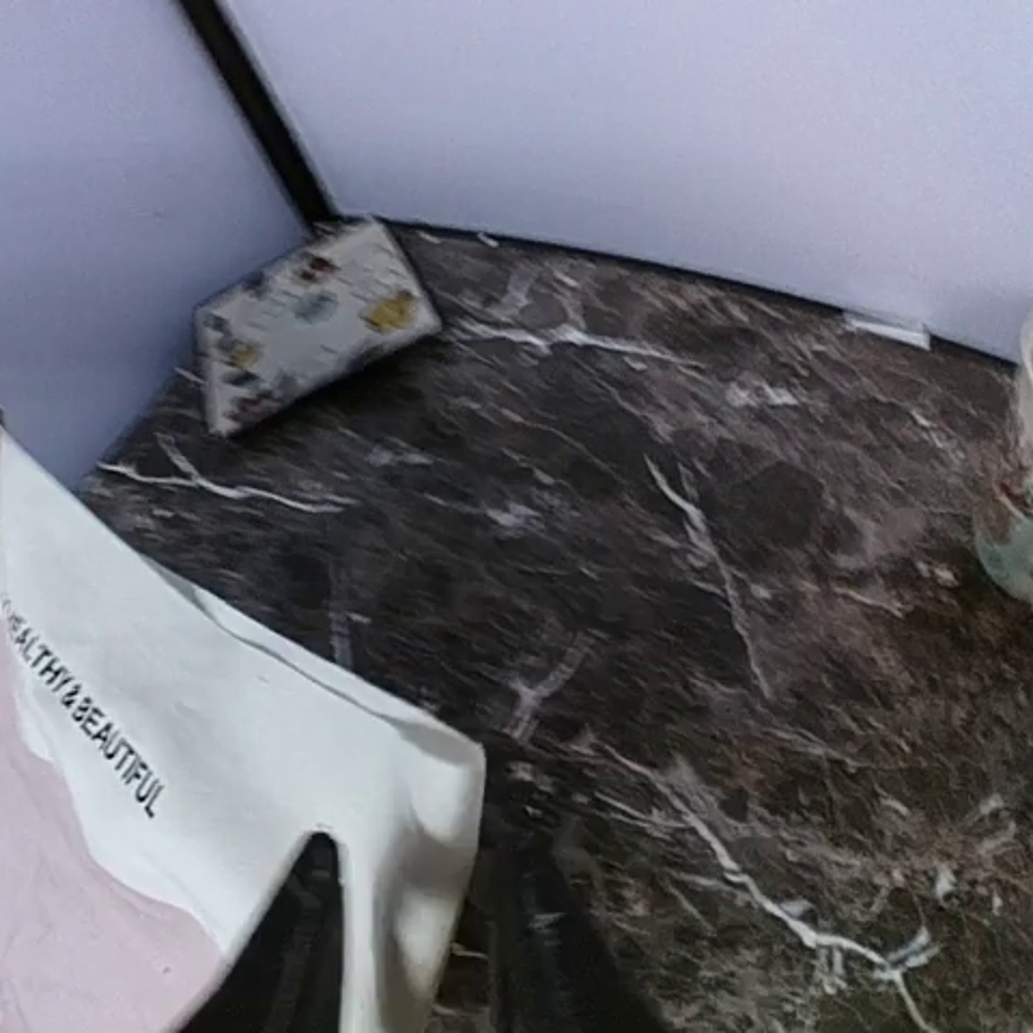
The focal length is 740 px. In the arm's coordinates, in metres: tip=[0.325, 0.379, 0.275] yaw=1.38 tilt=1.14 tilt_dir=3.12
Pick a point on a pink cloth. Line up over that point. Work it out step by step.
Pink cloth: pixel (72, 952)
Spot straight below the gripper: (613, 963)
Error right in the image ~ -0.320 m
Error up in the image ~ -0.001 m
Image right, in the arm's axes = (cos(yaw), sin(yaw)) = (cos(1.38), sin(1.38)) = (0.190, 0.982)
Image up, in the arm's axes = (-sin(yaw), cos(yaw)) = (-0.982, 0.190)
Move = error right * image right + error up * image up = -0.320 * (0.190, 0.982) + (-0.001) * (-0.982, 0.190) = (-0.060, -0.314) m
Goal = tip + move = (0.325, 0.379) + (-0.060, -0.314) = (0.265, 0.065) m
Length of the move = sqrt((-0.060)**2 + (-0.314)**2) = 0.320 m
Lined up before moving (within 0.02 m)? 0.320 >= 0.02, so no
